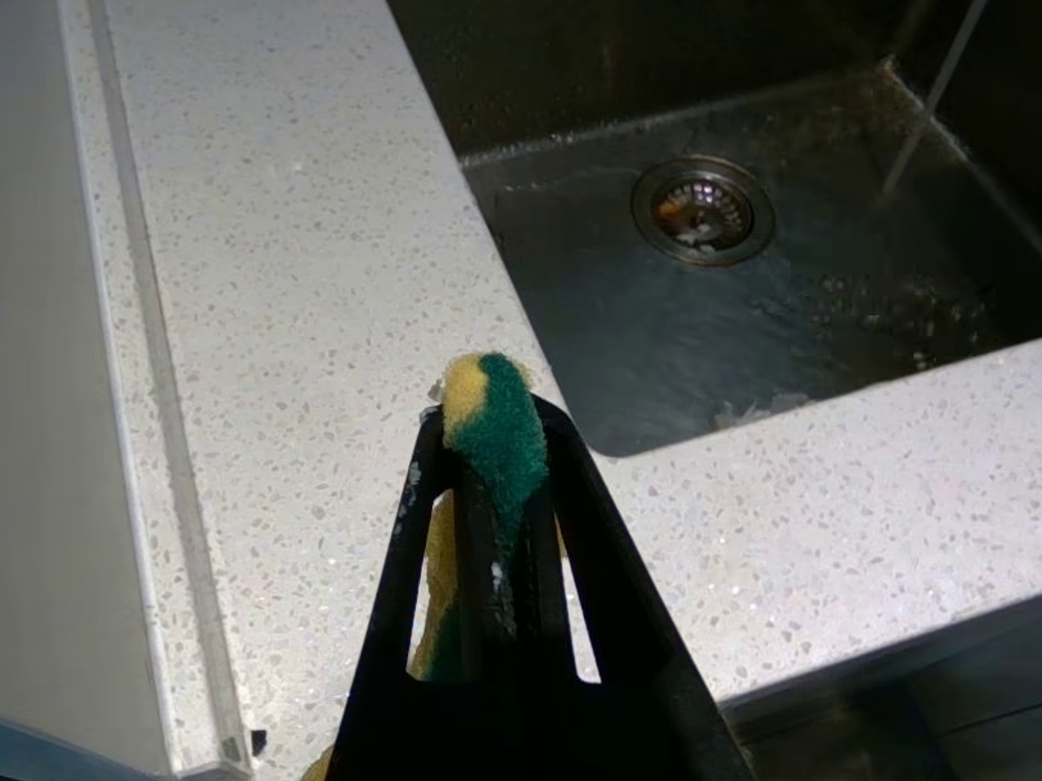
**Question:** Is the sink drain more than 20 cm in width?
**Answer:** No.

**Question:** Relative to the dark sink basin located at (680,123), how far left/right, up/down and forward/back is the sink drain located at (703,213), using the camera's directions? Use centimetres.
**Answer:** right by 0.8, down by 9.0, back by 3.5

